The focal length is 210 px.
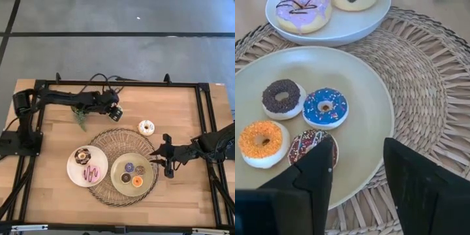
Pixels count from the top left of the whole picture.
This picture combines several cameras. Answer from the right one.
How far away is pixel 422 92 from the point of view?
0.849 ft

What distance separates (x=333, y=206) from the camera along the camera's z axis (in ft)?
0.549

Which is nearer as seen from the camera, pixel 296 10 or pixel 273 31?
pixel 296 10

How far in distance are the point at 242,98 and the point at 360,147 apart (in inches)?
5.93

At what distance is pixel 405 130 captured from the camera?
232 millimetres

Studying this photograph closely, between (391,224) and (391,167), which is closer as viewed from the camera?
(391,167)

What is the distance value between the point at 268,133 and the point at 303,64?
0.341 ft

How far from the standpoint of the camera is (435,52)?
296 millimetres

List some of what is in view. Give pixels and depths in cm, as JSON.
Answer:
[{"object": "pale-green plate", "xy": [371, 131], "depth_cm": 22.2}]

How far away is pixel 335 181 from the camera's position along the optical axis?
0.197 m

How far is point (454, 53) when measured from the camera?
0.963ft

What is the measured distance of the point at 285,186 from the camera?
0.058 meters

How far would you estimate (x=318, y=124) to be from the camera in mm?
211

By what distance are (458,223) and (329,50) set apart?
0.238m

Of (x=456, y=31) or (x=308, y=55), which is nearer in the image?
(x=308, y=55)

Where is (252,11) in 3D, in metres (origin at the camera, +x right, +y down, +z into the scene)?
(-0.182, -0.194, 0.373)

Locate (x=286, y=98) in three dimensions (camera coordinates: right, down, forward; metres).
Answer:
(-0.074, -0.021, 0.231)

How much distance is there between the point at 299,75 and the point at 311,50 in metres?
0.035
